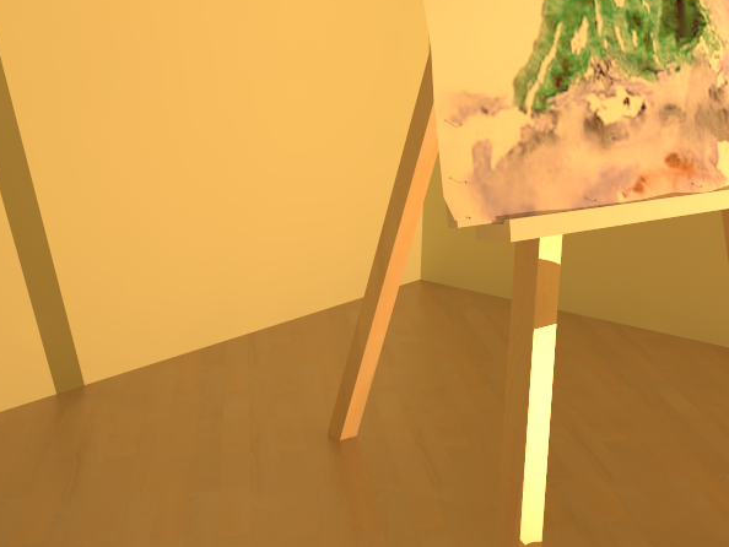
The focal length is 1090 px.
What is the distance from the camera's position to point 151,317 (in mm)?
3048

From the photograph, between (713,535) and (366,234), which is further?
(366,234)

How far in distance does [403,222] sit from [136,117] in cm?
96

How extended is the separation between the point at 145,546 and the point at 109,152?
116cm

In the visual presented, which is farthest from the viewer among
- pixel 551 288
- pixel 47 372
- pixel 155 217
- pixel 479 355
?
pixel 479 355

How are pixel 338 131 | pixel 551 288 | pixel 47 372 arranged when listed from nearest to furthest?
pixel 551 288 < pixel 47 372 < pixel 338 131

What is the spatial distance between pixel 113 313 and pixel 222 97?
68 centimetres

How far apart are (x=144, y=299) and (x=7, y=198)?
0.52 m

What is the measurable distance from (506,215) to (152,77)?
1.68m

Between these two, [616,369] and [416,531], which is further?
[616,369]

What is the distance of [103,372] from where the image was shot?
295 cm

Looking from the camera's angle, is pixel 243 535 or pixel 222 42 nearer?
pixel 243 535

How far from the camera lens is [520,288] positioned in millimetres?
1617

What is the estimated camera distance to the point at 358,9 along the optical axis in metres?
3.51

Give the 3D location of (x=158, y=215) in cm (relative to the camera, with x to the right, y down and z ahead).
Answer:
(-56, -16, 301)

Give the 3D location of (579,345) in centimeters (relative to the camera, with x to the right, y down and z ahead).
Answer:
(66, 22, 332)

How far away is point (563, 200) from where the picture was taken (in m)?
1.53

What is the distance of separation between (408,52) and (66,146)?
4.62 feet

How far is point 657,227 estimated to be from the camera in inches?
134

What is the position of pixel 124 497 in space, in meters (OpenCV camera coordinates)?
(-0.50, 0.47, 2.27)

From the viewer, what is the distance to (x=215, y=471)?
2.40 meters

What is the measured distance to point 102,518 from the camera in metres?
2.18

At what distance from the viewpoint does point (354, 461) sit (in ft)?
8.07
